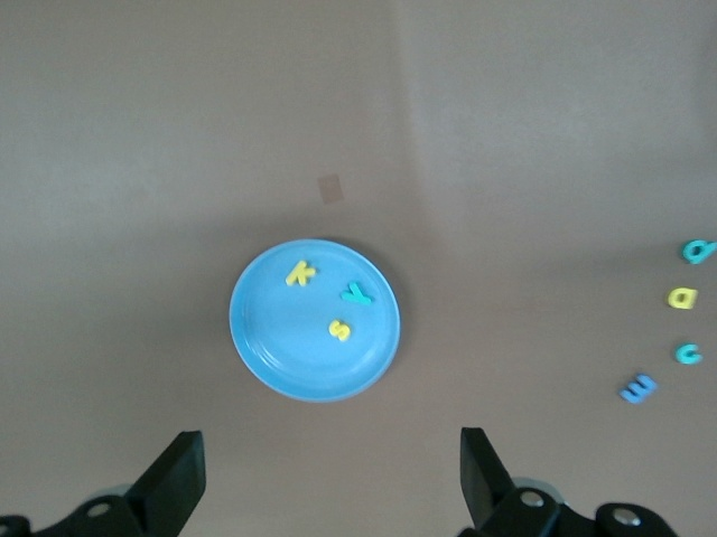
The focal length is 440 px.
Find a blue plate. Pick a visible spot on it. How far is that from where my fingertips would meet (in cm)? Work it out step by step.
Where the fingertips would meet: pixel (334, 437), depth ≈ 16.4 cm
Blue plate: pixel (315, 319), depth ≈ 52.0 cm
Ahead = object depth - fingertip depth = 52.0 - 16.4 = 35.6 cm
Right of the fingertips ≈ -4.5 cm
Down from the fingertips ≈ -0.7 cm
Distance = √(ahead² + right² + down²) = √(35.6² + (-4.5)² + (-0.7)²) = 35.9 cm
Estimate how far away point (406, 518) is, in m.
0.592
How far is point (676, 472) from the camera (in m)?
0.553
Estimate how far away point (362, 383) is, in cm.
52.1
